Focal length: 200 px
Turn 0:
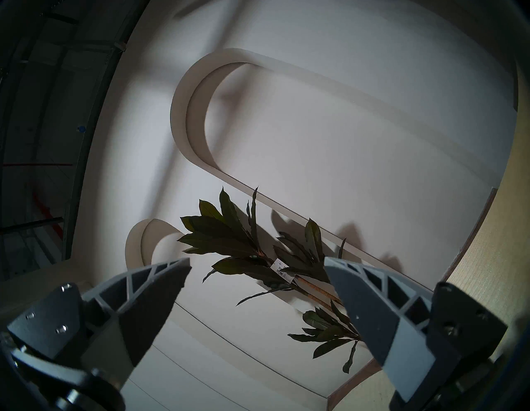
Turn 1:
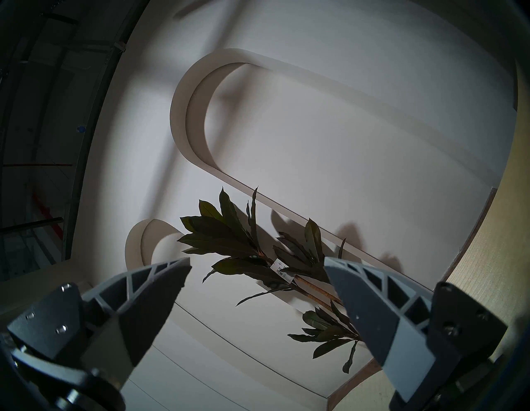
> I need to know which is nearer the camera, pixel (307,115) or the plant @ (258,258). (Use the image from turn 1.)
plant @ (258,258)
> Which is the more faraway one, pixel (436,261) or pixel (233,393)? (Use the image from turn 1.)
pixel (233,393)
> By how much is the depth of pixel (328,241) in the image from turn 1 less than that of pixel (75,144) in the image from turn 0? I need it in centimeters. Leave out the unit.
54.4
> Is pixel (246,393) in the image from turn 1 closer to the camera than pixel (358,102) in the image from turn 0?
no
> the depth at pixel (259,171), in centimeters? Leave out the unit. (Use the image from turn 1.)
139.6
